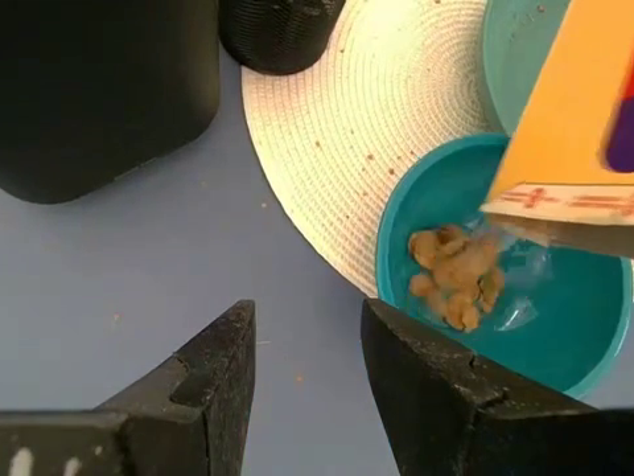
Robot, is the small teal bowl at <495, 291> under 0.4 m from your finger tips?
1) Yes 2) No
1
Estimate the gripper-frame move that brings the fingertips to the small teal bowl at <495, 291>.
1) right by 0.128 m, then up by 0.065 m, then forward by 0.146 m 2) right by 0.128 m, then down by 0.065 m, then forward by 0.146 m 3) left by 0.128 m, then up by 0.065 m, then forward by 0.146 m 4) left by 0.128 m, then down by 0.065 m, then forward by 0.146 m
2
